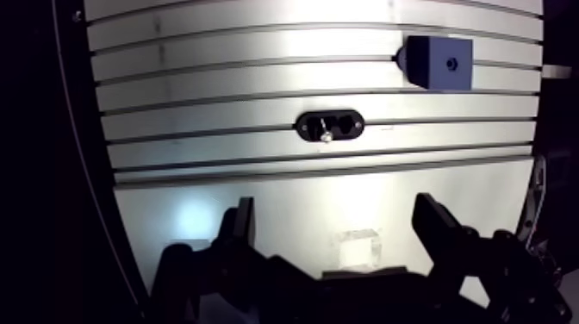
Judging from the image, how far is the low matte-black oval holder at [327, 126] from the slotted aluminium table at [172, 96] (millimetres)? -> 236 mm
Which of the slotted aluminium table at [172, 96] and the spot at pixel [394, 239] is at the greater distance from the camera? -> The spot at pixel [394, 239]
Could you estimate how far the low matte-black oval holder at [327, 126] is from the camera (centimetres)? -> 48 cm
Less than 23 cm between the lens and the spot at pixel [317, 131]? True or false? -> False
